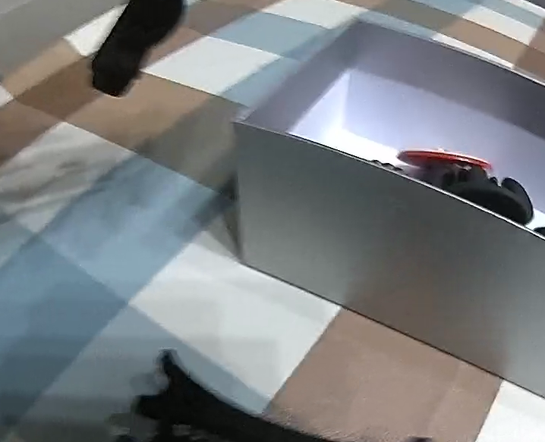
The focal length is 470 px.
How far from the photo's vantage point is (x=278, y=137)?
131 millimetres

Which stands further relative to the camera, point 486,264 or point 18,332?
point 18,332

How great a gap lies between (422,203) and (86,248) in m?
0.13

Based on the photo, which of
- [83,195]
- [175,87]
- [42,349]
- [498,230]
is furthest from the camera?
[175,87]

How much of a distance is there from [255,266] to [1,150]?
172 mm

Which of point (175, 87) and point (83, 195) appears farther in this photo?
point (175, 87)

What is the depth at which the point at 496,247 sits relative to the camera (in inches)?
4.33

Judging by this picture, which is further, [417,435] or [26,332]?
[26,332]

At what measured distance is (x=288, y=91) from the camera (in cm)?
15.5

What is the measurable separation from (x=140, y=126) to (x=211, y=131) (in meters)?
0.04

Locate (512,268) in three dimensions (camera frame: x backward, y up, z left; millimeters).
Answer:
(-110, -10, -62)

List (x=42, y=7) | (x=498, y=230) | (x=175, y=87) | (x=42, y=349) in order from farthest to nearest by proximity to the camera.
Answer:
(x=42, y=7), (x=175, y=87), (x=42, y=349), (x=498, y=230)

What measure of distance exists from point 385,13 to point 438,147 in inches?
8.34

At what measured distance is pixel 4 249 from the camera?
184 mm

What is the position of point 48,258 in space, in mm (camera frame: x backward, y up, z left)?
(-180, -12, 93)

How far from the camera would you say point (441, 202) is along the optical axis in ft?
0.37

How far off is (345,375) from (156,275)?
0.260 feet

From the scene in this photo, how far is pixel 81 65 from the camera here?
0.30m

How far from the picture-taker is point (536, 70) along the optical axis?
314 millimetres

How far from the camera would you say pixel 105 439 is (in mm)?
128

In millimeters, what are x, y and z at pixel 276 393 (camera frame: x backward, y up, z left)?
(-140, -54, -1)

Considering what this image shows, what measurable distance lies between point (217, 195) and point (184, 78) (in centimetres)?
11.1

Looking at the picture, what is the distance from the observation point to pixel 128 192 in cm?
20.5
